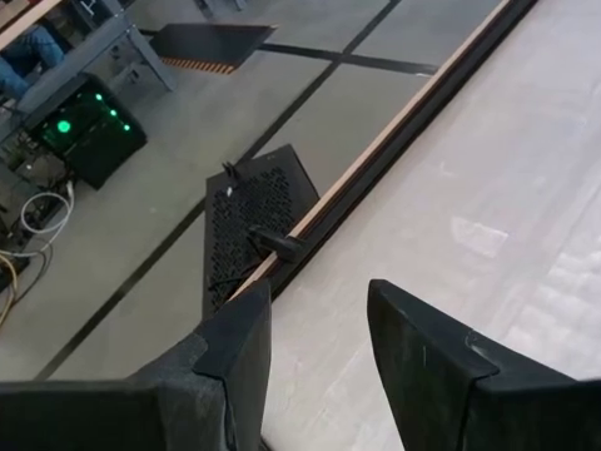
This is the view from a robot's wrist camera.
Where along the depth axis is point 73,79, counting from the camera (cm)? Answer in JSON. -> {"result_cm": 228.7}
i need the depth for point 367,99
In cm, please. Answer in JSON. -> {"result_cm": 188.2}
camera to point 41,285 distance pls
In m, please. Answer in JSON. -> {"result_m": 2.034}
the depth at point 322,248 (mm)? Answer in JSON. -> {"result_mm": 422}
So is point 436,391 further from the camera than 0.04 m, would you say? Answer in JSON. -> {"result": true}
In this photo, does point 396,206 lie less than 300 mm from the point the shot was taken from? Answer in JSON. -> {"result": false}
